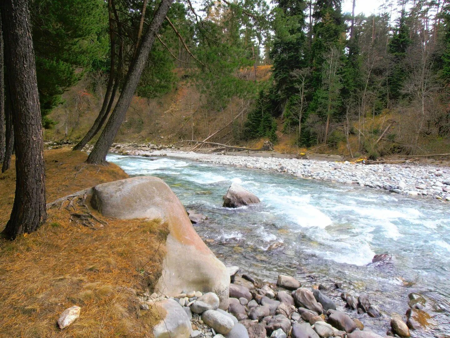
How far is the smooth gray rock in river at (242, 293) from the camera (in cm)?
365.6
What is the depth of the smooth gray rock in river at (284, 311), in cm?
339.6
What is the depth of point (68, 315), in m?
2.049
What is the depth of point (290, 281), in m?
4.043
